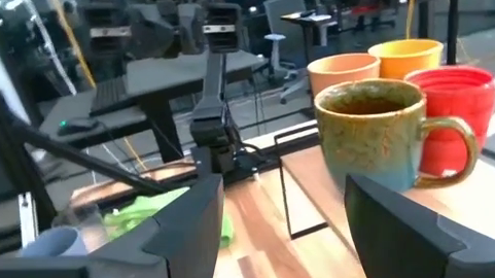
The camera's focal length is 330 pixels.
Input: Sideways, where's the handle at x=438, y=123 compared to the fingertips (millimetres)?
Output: 146 millimetres right
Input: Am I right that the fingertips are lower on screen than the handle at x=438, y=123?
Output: yes
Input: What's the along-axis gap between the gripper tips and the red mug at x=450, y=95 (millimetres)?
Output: 220 millimetres
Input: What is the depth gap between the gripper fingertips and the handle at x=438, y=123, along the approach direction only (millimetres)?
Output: 175 millimetres
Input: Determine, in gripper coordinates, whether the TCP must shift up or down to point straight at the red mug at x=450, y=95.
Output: down
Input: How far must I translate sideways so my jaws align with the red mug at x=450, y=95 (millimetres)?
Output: 178 millimetres right
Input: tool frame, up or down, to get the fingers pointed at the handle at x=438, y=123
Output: down
